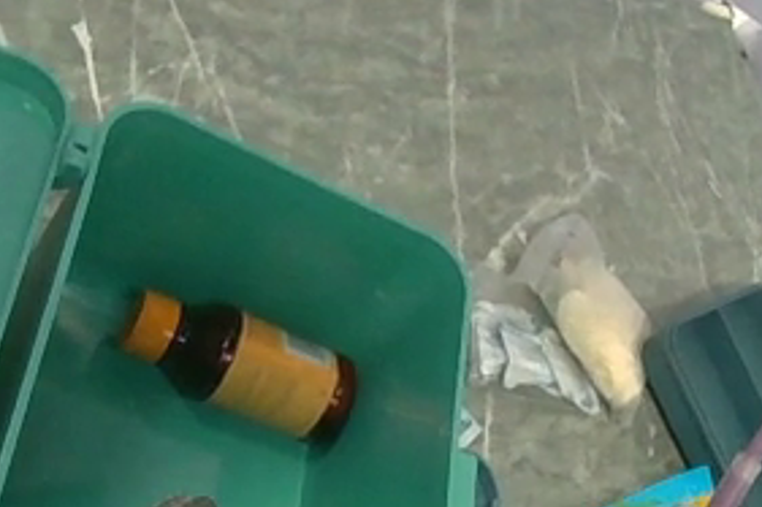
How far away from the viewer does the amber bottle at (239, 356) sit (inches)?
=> 18.0
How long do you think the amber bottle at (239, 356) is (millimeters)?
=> 101
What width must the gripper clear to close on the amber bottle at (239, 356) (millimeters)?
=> 43
